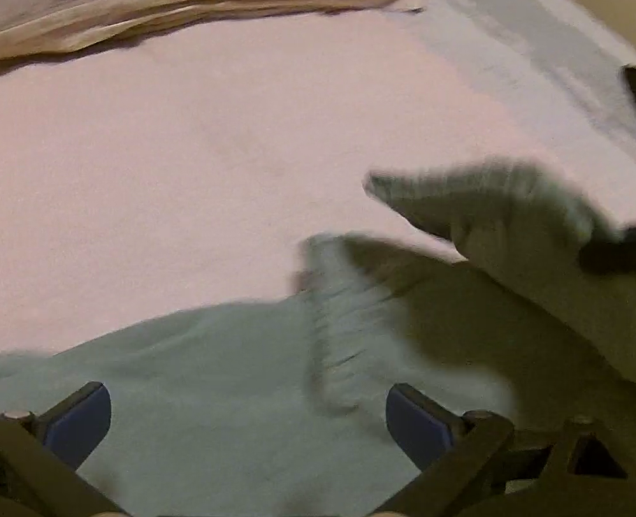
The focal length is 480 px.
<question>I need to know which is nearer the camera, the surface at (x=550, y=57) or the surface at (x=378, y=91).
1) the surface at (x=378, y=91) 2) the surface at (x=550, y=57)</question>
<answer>1</answer>
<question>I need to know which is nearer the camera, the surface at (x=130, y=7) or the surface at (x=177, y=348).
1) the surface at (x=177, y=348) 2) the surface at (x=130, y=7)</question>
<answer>1</answer>
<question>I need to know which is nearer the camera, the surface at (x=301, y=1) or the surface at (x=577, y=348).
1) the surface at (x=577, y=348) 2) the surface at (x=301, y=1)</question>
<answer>1</answer>
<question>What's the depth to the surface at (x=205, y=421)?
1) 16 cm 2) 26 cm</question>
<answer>2</answer>
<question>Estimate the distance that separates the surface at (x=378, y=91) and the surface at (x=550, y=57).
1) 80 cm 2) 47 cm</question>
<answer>2</answer>
